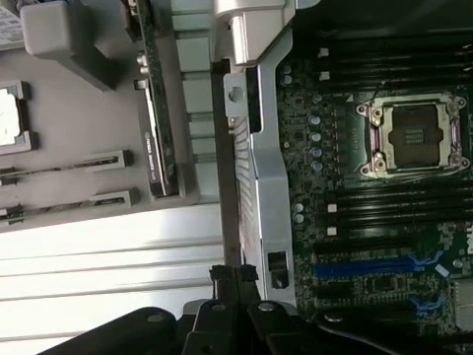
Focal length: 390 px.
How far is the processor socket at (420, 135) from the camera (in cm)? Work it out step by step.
Actual size ≈ 8.5 cm
Endpoints: (367, 139), (459, 133)
Apparent size = sqrt((459 - 367)^2 + (139 - 133)^2) = 92 px
Distance = focal length * actual size / apparent size = 390 * 8.5 / 92 = 36.0 cm
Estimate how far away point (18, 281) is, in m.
0.372
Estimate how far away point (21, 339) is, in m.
0.374
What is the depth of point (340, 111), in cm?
35.0
